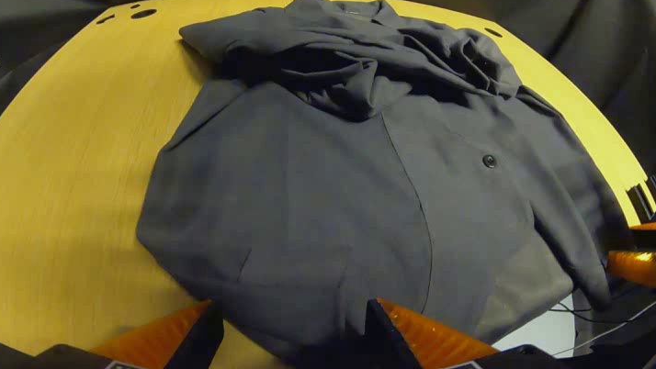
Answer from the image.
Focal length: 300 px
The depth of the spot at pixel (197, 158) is 0.202 metres.
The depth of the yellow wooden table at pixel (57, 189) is 0.167 metres.
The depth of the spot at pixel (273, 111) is 0.238 metres.
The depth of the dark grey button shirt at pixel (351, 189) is 0.206 metres.
